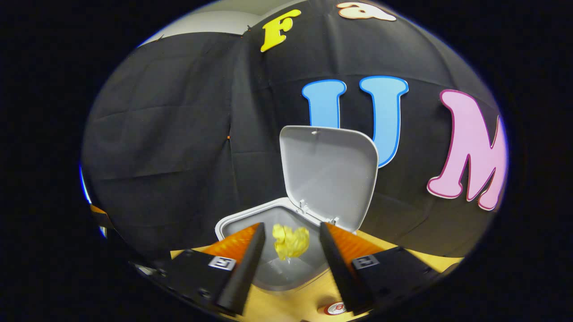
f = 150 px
I'd like the distance from the camera to the raised lid near (329, 174). About 222 millimeters.
I'd like the distance from the camera to point (217, 208). About 737 millimeters.
I'd like the distance from the camera to point (374, 128). About 320 millimeters.
I'd like the distance from the camera to point (275, 216). About 336 millimeters.
I'd like the distance from the camera to point (339, 216). About 227 millimeters.
